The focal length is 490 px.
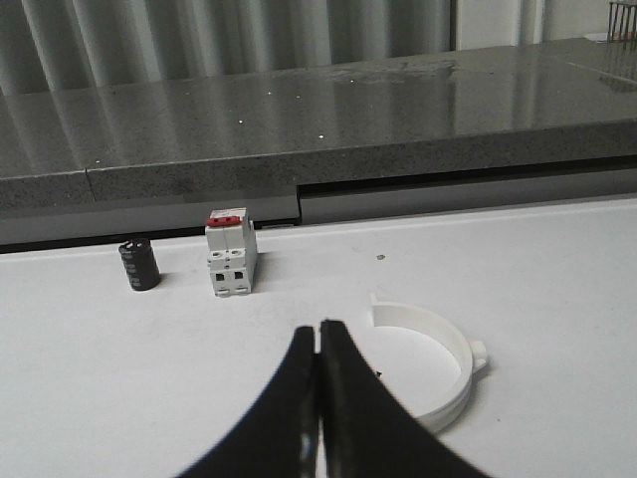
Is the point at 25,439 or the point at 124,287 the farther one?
the point at 124,287

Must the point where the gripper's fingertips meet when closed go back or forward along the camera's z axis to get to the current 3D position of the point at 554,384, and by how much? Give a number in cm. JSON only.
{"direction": "forward", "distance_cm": 21.7}

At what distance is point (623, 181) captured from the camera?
1.863 feet

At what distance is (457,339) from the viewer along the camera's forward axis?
14.08 inches

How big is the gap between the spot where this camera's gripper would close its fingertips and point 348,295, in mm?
337

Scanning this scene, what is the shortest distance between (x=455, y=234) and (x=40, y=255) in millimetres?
482

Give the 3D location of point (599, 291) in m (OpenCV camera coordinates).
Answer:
(0.242, 0.054, 0.420)

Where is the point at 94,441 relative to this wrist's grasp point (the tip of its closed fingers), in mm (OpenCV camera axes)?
(-151, 111, 214)

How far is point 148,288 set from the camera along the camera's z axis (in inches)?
19.44

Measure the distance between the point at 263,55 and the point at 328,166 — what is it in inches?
21.94

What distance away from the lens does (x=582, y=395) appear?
0.324 meters

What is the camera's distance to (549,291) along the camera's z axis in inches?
16.81

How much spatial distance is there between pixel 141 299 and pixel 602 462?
394 millimetres

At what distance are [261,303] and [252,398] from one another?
11.5 centimetres

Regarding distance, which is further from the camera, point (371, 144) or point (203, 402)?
point (371, 144)

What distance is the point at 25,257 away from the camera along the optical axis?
58.7 centimetres

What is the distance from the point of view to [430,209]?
1.917 feet

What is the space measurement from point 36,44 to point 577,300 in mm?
1065

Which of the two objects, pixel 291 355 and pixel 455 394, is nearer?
pixel 291 355

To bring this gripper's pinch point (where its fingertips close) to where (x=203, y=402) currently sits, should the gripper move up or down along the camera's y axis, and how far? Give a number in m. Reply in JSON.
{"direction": "down", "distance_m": 0.093}

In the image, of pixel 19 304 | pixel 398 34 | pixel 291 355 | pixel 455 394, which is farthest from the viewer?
pixel 398 34

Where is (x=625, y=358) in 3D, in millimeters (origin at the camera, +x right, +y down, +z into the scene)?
(219, 92, 350)

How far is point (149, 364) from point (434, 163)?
1.145ft

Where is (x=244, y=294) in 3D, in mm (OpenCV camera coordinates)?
(-68, 64, 468)

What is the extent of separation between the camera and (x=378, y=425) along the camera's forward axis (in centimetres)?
7.2

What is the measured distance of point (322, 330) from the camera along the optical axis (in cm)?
11.3

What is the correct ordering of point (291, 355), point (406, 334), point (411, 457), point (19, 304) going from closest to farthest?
point (411, 457), point (291, 355), point (406, 334), point (19, 304)
